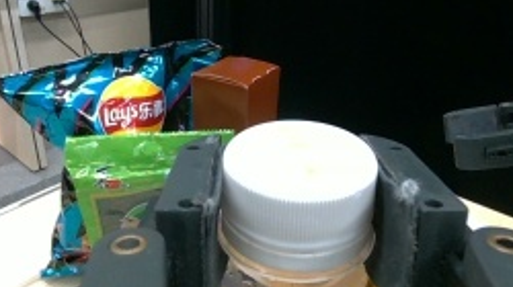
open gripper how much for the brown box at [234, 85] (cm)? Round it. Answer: 7 cm
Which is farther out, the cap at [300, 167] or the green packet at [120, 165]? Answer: the green packet
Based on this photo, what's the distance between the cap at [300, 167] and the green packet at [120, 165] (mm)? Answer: 245 mm
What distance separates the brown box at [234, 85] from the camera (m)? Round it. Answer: 0.32 m
